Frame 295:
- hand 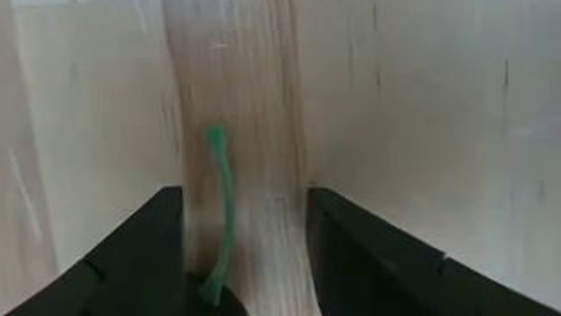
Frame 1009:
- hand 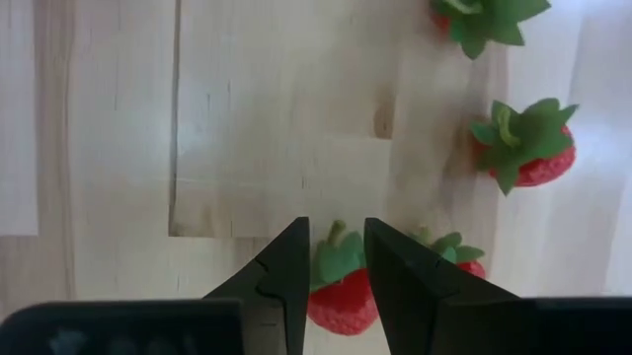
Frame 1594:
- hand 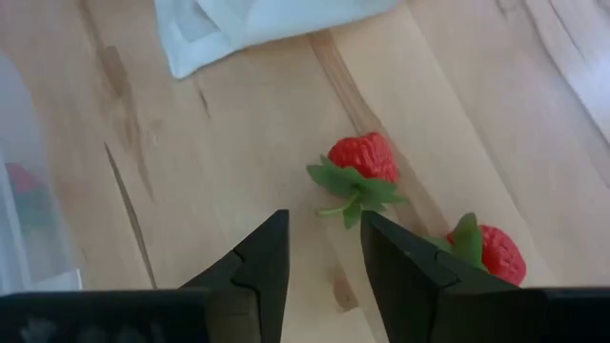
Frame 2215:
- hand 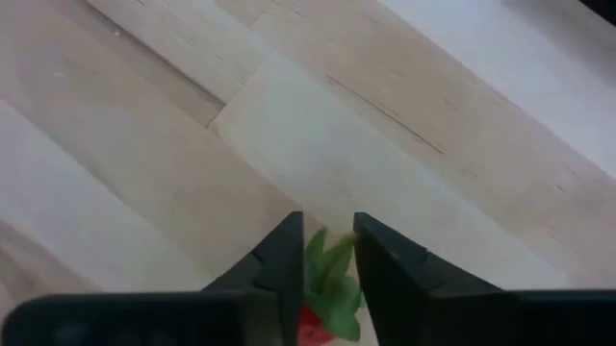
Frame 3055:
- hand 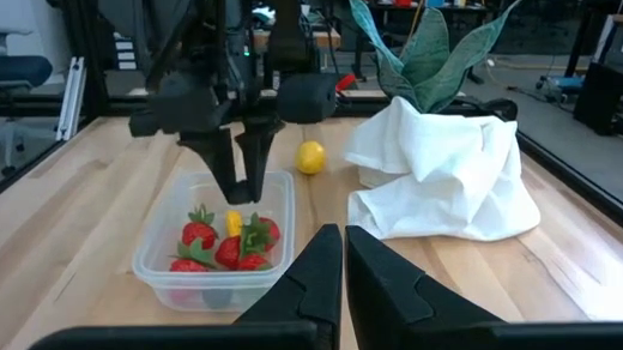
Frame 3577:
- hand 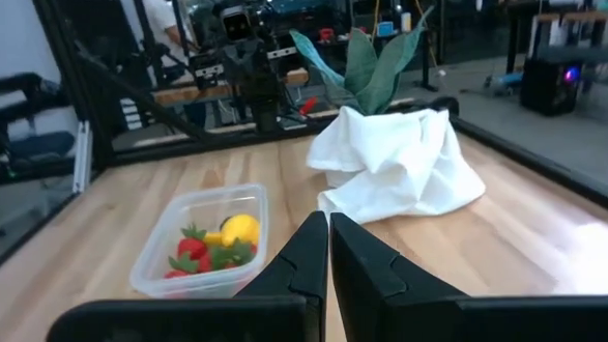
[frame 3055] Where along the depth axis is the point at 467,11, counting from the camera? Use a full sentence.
In camera coordinates, the point at 467,11 has a depth of 4.128 m.

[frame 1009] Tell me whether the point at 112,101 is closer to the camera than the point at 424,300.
Nope.

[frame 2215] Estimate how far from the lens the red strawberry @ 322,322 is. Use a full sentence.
Looking through the camera, the red strawberry @ 322,322 is about 0.112 m away.

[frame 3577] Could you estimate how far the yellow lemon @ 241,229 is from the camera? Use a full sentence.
The estimated depth of the yellow lemon @ 241,229 from the camera is 0.354 m.

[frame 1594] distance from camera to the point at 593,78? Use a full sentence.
Along the camera's viewing axis, the point at 593,78 is 0.153 m out.

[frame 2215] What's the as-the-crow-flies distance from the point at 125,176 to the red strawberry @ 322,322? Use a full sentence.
The estimated distance from the red strawberry @ 322,322 to the point at 125,176 is 0.096 m.

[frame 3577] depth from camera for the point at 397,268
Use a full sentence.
The z-distance from the camera to the point at 397,268 is 0.069 m.

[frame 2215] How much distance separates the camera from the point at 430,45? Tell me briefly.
The scene depth at the point at 430,45 is 0.130 m.

